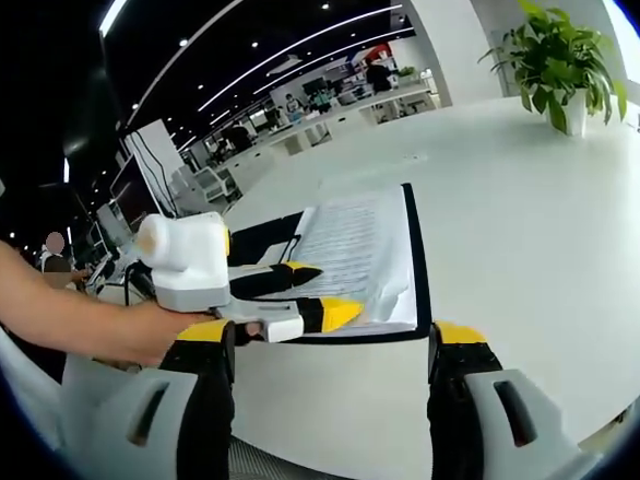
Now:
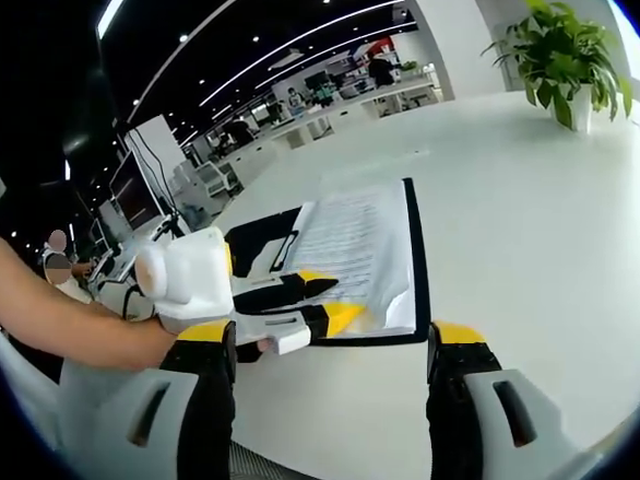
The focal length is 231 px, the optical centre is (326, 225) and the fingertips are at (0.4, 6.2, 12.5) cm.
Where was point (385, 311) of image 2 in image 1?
[385, 307]
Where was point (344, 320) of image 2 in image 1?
[342, 314]
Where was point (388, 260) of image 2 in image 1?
[387, 260]
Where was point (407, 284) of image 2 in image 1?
[407, 283]
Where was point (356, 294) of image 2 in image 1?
[355, 290]
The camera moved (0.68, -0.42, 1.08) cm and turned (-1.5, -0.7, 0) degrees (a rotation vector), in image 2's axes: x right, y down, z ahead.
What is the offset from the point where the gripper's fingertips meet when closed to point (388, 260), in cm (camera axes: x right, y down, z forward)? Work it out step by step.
Same point in image 1: (387, 260)
Lens distortion: small
With the camera's turn undone = (387, 260) rotated by (1.5, 0.7, 0) degrees = (390, 254)
Parallax in y = 254 - 260 = -6 px, too small to triangulate
Depth: about 25.9 cm
Right of the camera: about 7.2 cm
Down from the camera: about 4.1 cm
From the fingertips = (right, down, depth) - fingertips = (7.2, 4.1, 25.9) - (0.4, 6.2, 12.5) = (6.8, -2.1, 13.4) cm
Between the fingers? no
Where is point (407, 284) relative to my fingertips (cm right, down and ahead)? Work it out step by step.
Same point in image 1: (407, 283)
Lens distortion: small
With the camera's turn undone = (407, 283) rotated by (1.5, 0.7, 0) degrees = (410, 277)
Parallax in y = 277 - 284 = -7 px, too small to triangulate
Depth: about 22.1 cm
Right of the camera: about 8.4 cm
Down from the camera: about 6.1 cm
From the fingertips = (right, down, depth) - fingertips = (8.4, 6.1, 22.1) - (0.4, 6.2, 12.5) = (8.0, -0.1, 9.6) cm
Between the fingers? no
